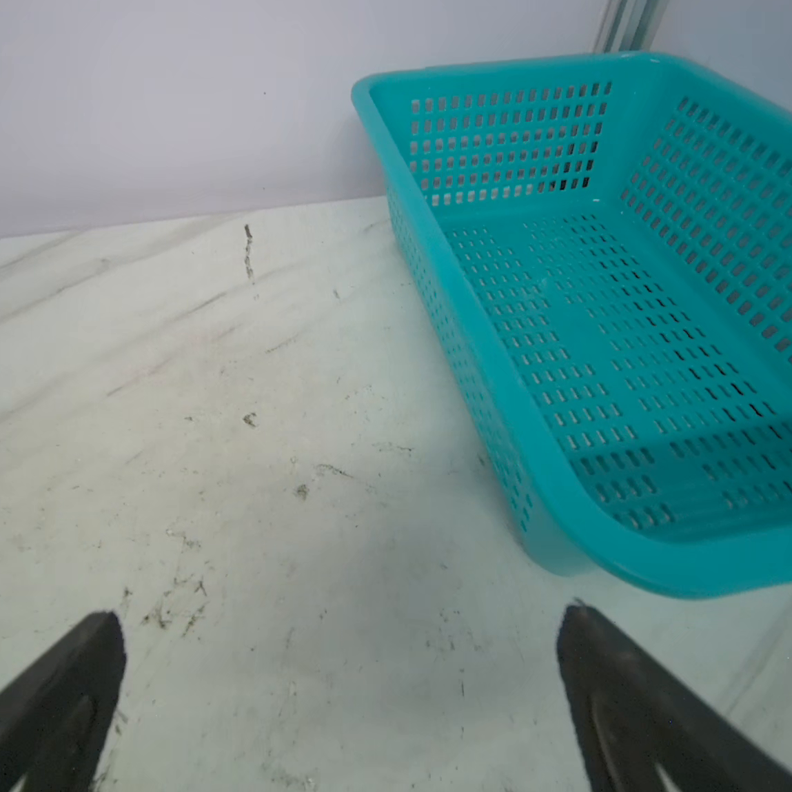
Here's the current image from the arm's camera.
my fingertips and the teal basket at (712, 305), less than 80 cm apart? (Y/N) Y
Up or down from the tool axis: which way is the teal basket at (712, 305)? down
